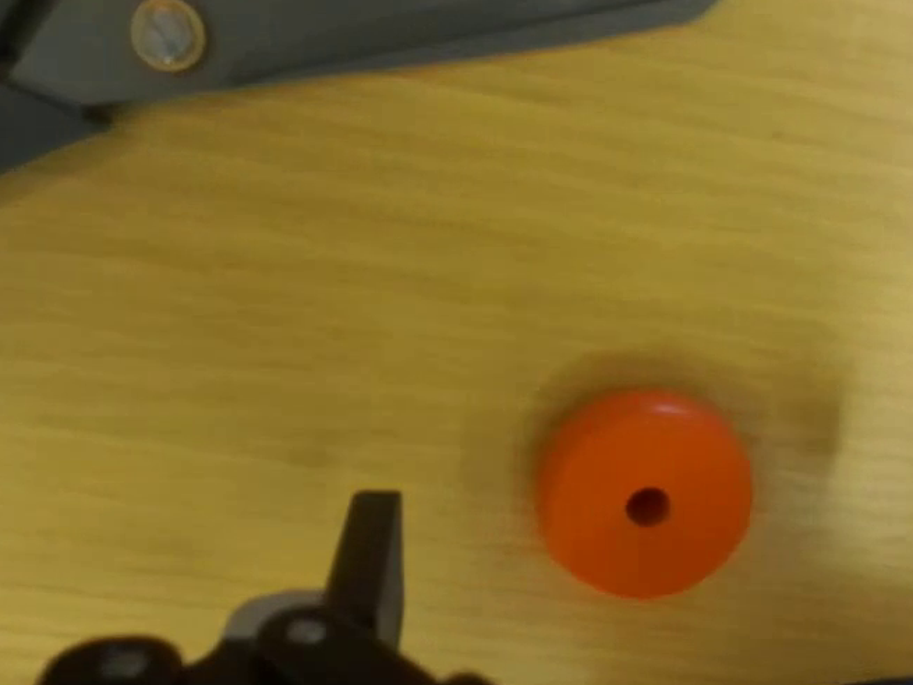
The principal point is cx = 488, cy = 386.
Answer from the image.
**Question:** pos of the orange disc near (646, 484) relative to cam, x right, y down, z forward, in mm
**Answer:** [27, 16, 172]

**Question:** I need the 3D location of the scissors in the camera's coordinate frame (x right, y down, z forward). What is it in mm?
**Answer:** [-60, -48, 144]

